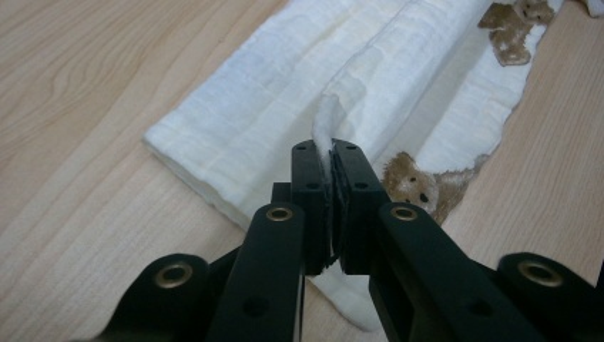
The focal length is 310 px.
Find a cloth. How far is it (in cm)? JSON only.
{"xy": [272, 93], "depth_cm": 17.4}
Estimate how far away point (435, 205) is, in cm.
15.3
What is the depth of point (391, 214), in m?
0.075
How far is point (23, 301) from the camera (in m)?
0.124
